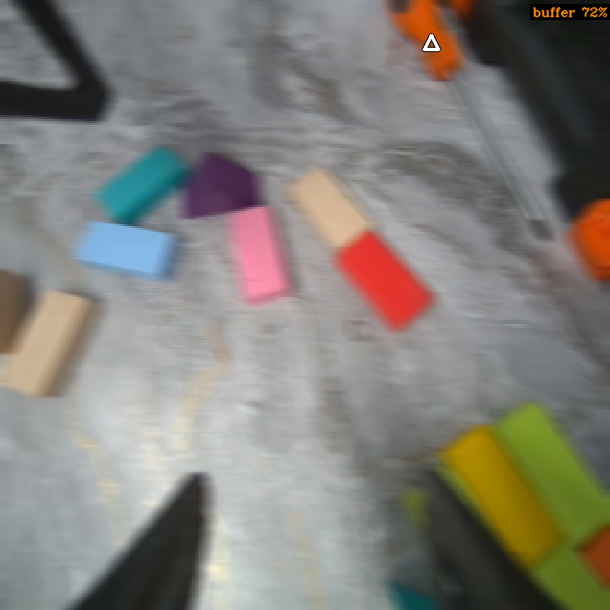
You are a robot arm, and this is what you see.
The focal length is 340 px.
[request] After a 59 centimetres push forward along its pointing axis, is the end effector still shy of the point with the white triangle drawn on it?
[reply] No.
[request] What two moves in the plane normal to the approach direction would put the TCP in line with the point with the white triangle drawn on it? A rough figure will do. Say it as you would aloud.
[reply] Right: nine centimetres, up: fourteen centimetres.
